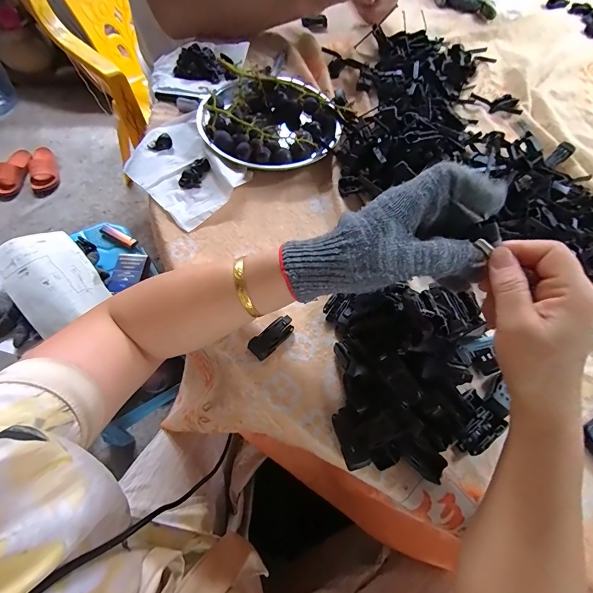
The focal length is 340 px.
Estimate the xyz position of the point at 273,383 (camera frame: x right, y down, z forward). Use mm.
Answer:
(-21, 81, 315)

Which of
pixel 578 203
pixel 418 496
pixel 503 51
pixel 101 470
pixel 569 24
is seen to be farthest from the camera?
pixel 569 24

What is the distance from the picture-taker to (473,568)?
0.239 m

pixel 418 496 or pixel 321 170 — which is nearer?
pixel 418 496

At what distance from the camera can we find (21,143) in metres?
1.784

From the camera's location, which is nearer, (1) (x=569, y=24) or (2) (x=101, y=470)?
(2) (x=101, y=470)

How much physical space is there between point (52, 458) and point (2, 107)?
234.5 centimetres

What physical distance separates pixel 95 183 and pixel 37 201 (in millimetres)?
240

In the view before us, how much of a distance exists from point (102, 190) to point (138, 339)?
1.515 m

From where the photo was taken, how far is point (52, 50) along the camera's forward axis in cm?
179.8

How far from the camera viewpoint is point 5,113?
1.798 metres

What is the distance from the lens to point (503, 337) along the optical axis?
8.46 inches

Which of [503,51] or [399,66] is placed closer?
[399,66]

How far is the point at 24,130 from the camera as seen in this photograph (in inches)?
70.88

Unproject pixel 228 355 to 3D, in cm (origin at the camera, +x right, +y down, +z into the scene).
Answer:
(-6.6, 5.7, 33.1)

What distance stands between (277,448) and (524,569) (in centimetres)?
38.4

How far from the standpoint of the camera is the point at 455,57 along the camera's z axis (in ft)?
1.791

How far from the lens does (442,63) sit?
0.540 meters

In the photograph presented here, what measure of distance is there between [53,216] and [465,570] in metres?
1.764

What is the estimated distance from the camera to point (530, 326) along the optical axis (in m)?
0.205

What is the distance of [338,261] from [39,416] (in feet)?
0.718

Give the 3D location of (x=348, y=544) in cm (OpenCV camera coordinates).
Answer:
(8.5, 41.1, 56.7)

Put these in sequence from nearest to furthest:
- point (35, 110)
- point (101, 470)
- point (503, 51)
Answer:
point (101, 470) < point (503, 51) < point (35, 110)
